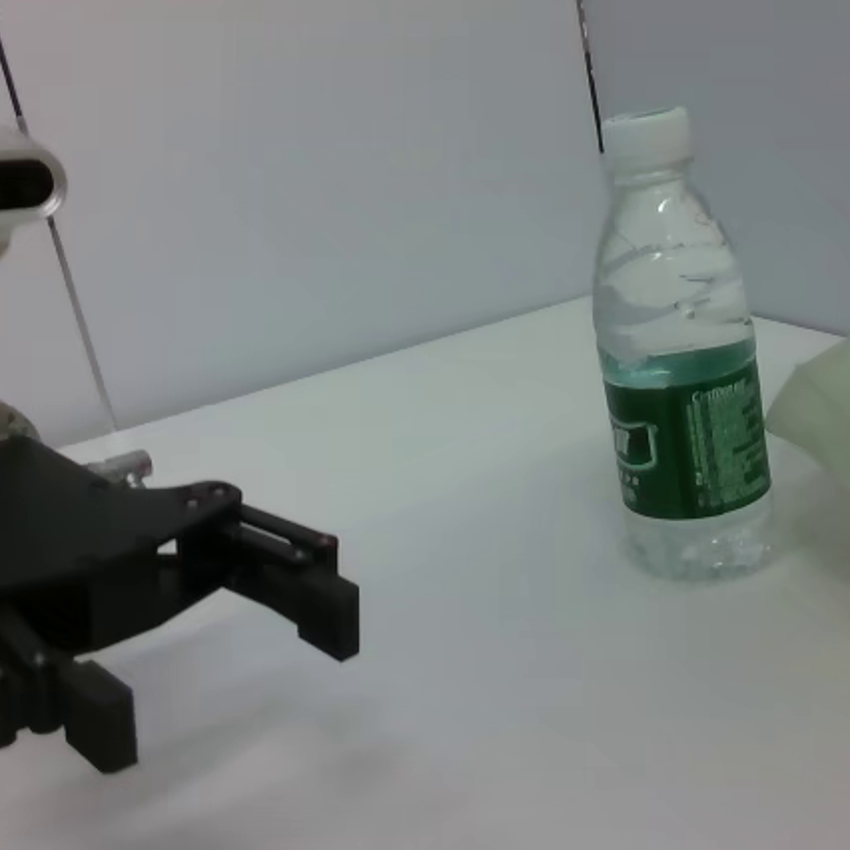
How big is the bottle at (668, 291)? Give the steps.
Physical span ≈ 17.7 cm
Opposite edges: (642, 115), (711, 577)
Span in the image = √((711 - 642)² + (577 - 115)²) = 467 px
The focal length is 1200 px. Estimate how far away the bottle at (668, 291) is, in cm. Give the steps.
Depth = focal length · physical span / span in the image = 1200 · 17.7 / 467 = 45.5 cm
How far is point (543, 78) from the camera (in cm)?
90.9
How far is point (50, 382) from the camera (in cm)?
81.5
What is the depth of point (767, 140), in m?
0.759
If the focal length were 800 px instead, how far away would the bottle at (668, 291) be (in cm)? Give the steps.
Depth = focal length · physical span / span in the image = 800 · 17.7 / 467 = 30.3 cm
